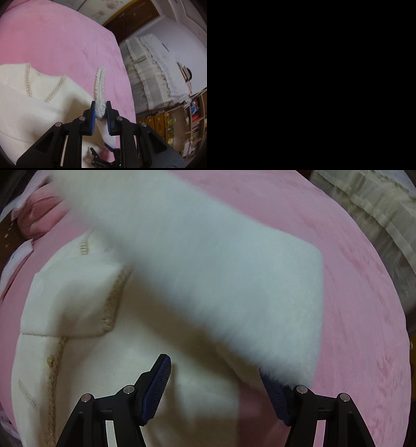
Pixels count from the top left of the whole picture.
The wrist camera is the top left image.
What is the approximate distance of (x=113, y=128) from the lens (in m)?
0.071

